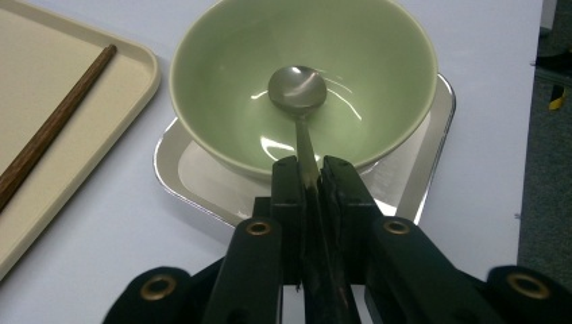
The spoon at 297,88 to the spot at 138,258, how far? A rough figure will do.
136 mm.
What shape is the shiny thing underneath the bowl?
A rectangle with rounded corners
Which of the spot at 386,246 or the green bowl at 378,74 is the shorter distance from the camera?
The spot at 386,246.
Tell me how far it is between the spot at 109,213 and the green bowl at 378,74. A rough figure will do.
180 mm.
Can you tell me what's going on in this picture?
A black gripper is holding a metal spoon by its handle, with the spoon's head over a pale green bowl. The bowl rests on a shiny silver tray on a white table. To the left, a brown stick lies on a cream-coloured tray.
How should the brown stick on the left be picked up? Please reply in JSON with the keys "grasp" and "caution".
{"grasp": "pinch it across its thin shaft near the middle", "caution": "grip it firmly enough that it doesn't roll, and avoid pressing hard on the surface beneath it"}
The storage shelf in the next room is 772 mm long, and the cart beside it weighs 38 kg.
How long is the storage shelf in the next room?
The storage shelf in the next room is 772 mm long.
